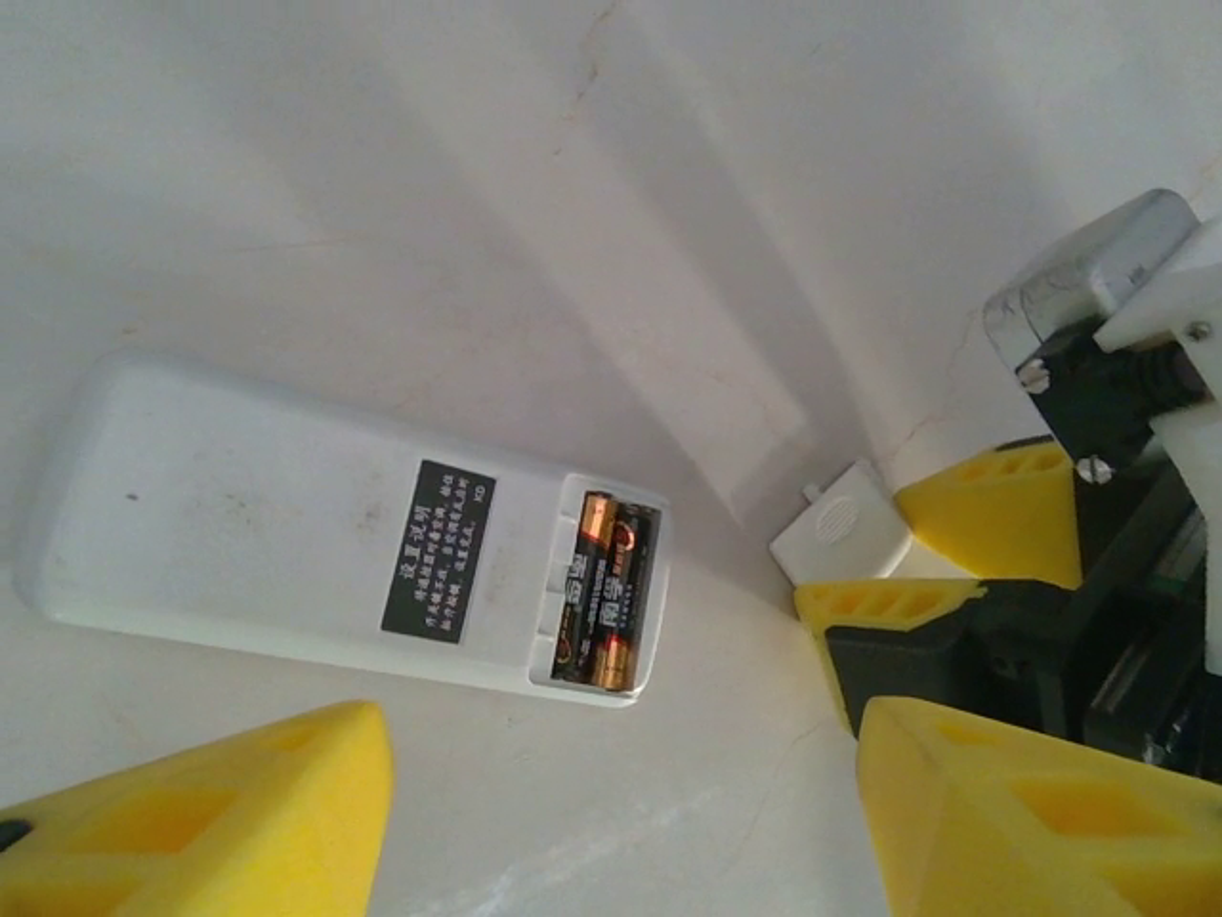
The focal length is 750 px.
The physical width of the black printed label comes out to 16 mm.
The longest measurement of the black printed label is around 37 mm.
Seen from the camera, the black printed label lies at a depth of 164 mm.
